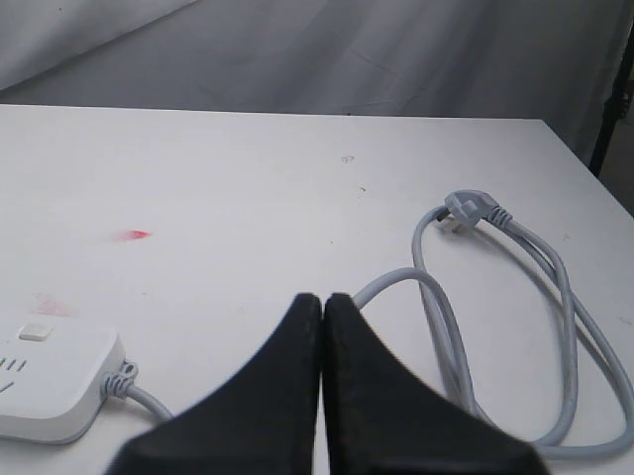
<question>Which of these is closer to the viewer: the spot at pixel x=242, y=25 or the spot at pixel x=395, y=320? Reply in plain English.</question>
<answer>Out of the spot at pixel x=242, y=25 and the spot at pixel x=395, y=320, closest to the camera is the spot at pixel x=395, y=320.</answer>
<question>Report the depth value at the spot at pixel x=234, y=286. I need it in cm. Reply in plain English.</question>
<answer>The depth of the spot at pixel x=234, y=286 is 38.8 cm.</answer>
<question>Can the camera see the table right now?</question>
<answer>yep</answer>
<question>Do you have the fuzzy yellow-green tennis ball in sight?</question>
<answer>nope</answer>
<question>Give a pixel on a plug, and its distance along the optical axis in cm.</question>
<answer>x=466, y=209, 43.1 cm</answer>
